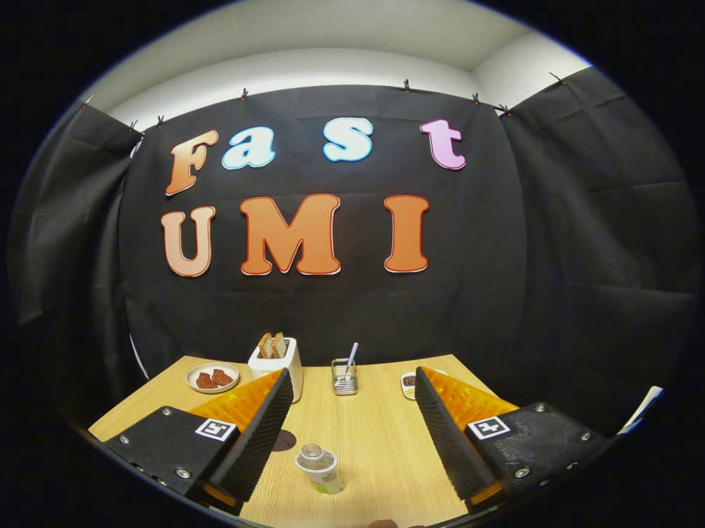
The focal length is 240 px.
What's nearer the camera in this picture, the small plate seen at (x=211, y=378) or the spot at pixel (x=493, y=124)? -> the small plate seen at (x=211, y=378)
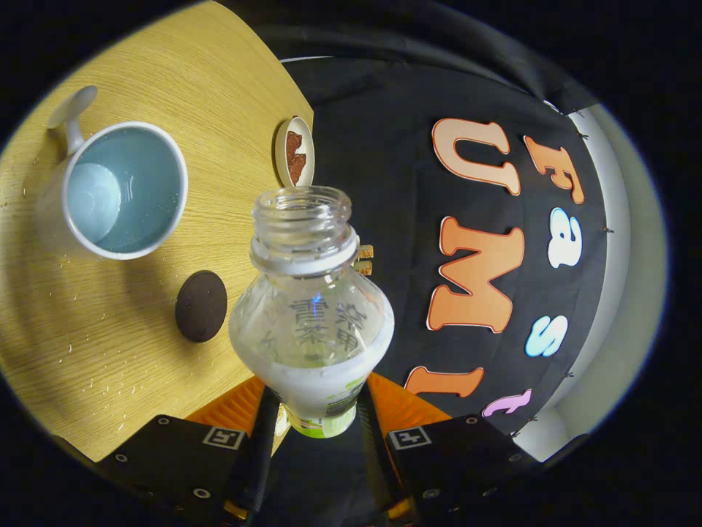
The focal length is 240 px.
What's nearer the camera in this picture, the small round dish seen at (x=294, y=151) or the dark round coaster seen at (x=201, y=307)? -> the dark round coaster
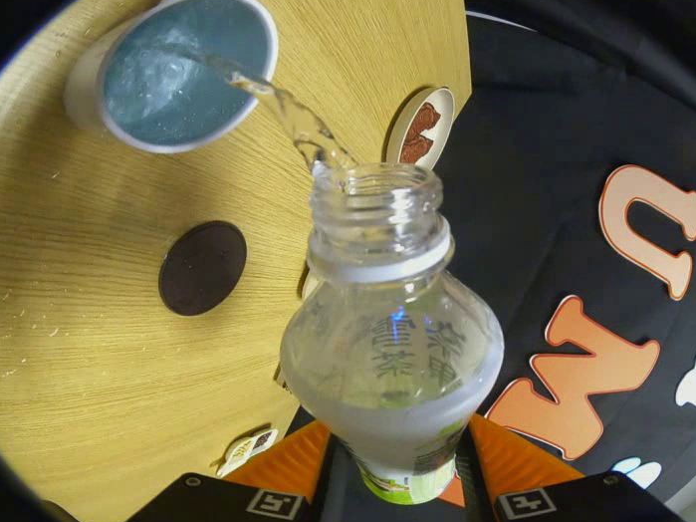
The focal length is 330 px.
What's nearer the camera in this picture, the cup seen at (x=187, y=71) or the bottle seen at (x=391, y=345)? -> the bottle
